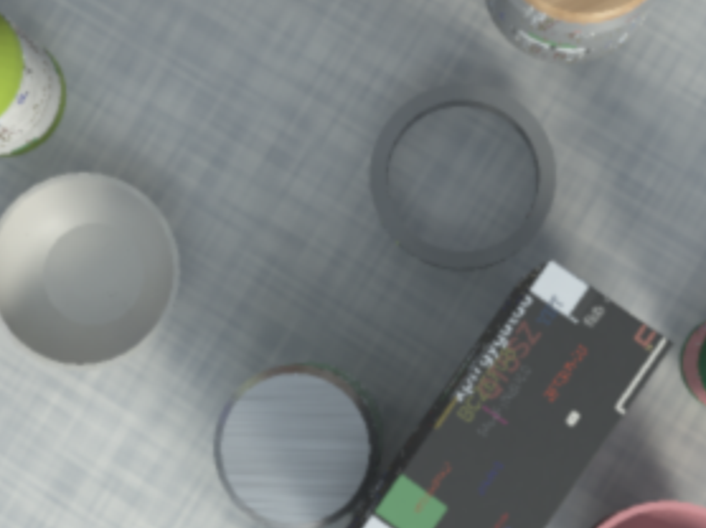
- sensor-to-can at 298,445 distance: 75.6 cm
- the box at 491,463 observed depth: 65.9 cm
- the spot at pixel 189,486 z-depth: 86.7 cm
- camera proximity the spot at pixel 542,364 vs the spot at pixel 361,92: the spot at pixel 542,364
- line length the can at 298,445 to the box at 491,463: 12.5 cm
